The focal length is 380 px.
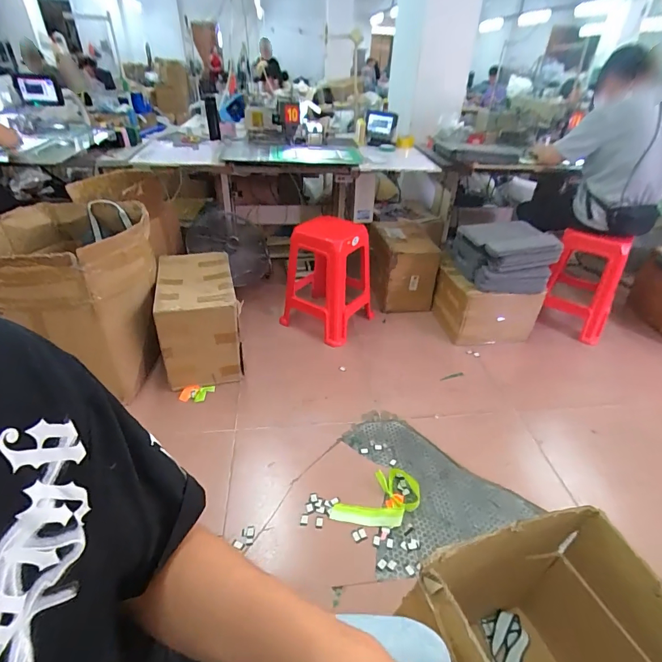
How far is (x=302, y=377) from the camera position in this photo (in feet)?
5.681

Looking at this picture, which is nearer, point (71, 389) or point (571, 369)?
point (71, 389)

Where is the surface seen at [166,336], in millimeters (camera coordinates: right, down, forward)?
(-625, 23, 1452)

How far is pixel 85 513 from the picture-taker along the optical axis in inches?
9.38

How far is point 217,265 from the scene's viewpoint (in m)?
1.716

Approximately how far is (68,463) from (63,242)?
1.692 m

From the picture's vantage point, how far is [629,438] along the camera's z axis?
152.2cm

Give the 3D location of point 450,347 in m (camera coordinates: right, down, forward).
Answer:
(0.607, 0.085, 1.930)

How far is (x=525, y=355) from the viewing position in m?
1.895

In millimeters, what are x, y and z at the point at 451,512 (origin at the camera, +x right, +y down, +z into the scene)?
(391, 590, 1239)

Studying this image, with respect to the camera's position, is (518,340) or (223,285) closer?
(223,285)

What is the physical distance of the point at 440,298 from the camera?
79.96 inches

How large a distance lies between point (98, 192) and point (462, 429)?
190.5cm

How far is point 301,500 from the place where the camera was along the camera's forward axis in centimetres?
124.6

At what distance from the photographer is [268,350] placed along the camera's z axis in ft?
6.037

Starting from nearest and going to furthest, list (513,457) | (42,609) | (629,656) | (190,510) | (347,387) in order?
(42,609), (190,510), (629,656), (513,457), (347,387)

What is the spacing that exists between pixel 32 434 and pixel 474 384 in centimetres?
172.6

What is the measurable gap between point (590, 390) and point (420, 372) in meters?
0.783

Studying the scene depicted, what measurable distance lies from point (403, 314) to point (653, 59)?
5.607 ft

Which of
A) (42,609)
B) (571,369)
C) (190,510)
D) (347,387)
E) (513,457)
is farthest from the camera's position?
(571,369)

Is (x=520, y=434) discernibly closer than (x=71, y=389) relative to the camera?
No

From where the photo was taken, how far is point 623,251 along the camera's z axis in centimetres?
190.1

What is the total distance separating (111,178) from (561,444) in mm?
2316
